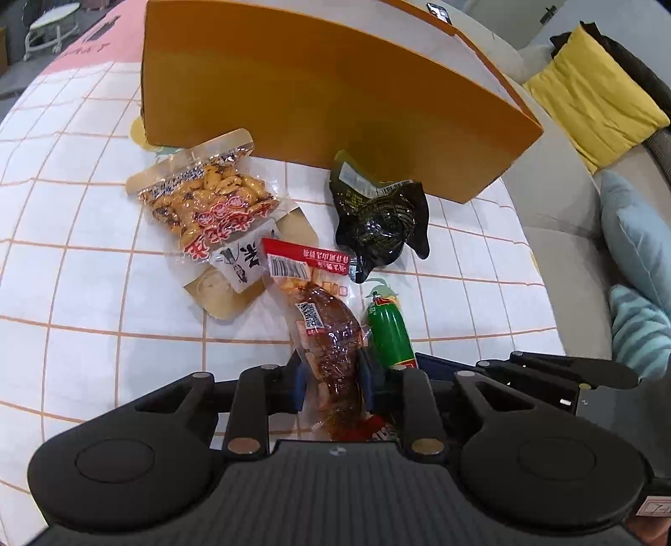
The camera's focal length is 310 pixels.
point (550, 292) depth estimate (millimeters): 317
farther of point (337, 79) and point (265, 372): point (337, 79)
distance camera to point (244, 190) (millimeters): 168
